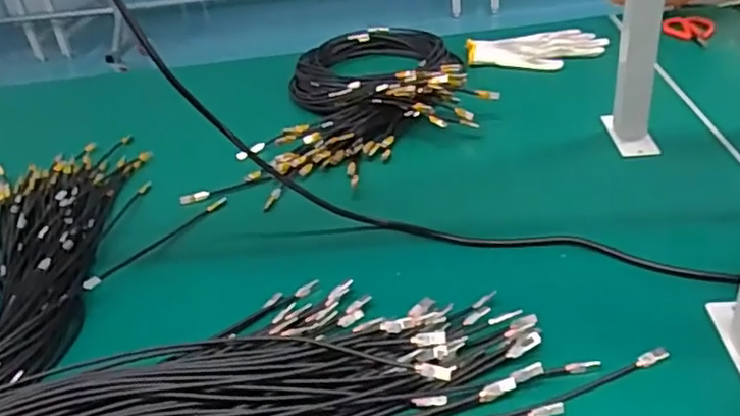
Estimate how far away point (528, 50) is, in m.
0.950
